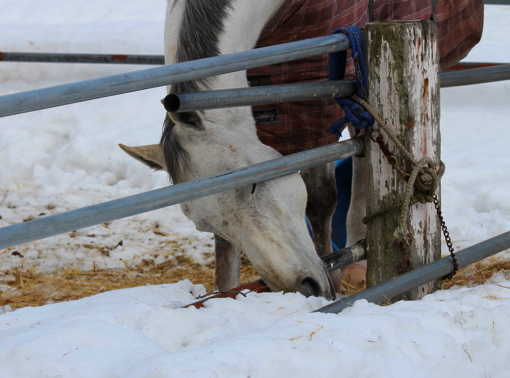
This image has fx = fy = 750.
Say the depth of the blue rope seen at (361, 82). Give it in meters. About 1.88 m
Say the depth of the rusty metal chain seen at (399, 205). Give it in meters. About 1.85 m
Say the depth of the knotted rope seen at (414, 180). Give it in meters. About 1.81 m
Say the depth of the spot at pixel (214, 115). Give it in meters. About 2.00 m
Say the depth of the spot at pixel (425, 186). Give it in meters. About 1.83 m
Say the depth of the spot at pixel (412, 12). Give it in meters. About 2.55 m
